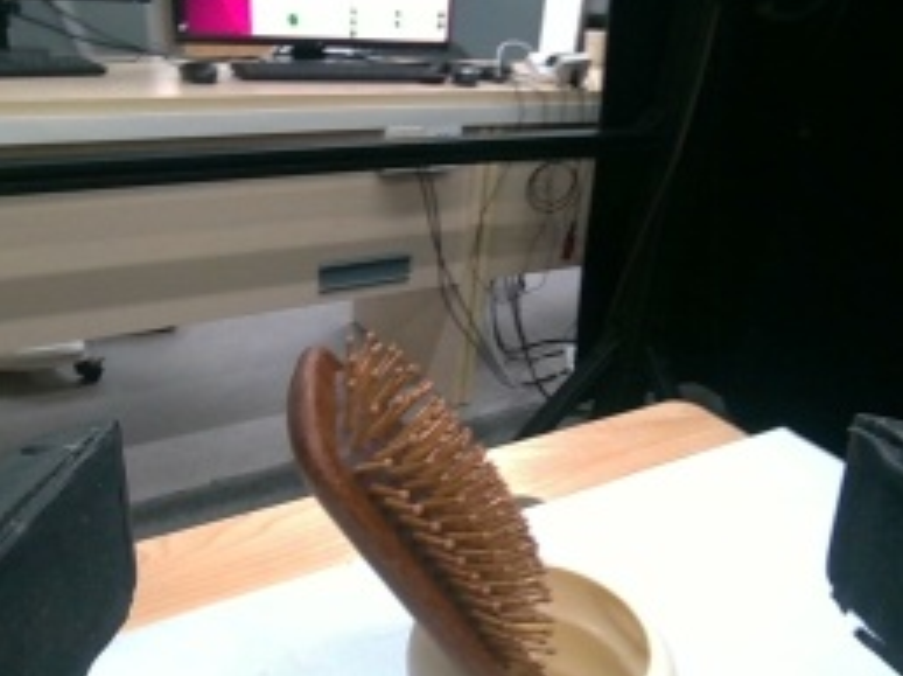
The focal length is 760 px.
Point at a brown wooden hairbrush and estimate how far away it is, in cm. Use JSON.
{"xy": [407, 481], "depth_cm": 21.2}
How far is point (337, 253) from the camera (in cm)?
154.8
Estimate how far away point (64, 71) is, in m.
1.362
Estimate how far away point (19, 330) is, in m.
1.329
